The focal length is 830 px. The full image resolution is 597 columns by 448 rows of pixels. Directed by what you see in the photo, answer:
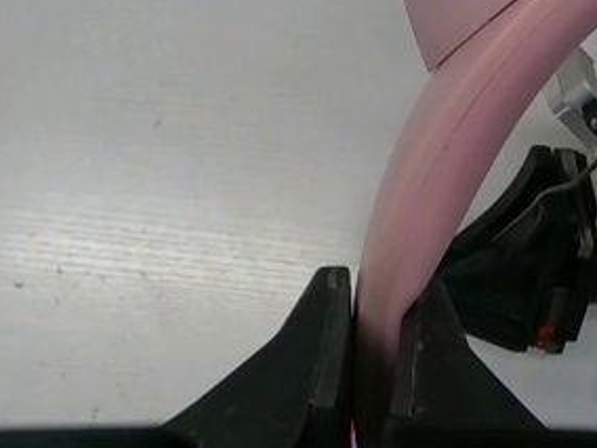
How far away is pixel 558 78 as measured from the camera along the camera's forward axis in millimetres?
390

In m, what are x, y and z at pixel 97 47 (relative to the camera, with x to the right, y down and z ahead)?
(-0.129, -0.115, 0.557)

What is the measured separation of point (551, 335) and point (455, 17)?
0.354m

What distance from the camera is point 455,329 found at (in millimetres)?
109

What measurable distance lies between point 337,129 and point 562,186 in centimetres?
17.6

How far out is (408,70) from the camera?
0.543m

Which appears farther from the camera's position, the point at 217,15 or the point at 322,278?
the point at 217,15

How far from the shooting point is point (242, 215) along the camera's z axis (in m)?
0.538

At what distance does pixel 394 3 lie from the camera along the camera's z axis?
54.9 centimetres

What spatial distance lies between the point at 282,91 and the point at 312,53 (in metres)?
0.032

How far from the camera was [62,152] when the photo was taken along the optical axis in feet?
1.804

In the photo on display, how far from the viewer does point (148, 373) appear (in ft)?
1.740

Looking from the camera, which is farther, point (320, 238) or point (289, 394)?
point (320, 238)

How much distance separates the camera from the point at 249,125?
0.545 metres

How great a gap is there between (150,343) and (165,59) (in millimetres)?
182

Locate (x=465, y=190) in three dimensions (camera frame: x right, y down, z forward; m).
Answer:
(0.024, -0.005, 0.116)

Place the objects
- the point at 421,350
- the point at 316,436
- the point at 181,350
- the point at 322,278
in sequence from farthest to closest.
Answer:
1. the point at 181,350
2. the point at 322,278
3. the point at 421,350
4. the point at 316,436

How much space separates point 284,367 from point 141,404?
17.74 inches

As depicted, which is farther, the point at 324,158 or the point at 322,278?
the point at 324,158

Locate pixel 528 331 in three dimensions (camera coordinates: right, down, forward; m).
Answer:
(0.127, 0.059, 0.445)

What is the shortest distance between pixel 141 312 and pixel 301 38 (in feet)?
0.667

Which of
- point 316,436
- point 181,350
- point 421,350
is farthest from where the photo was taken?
point 181,350

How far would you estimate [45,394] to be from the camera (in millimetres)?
533
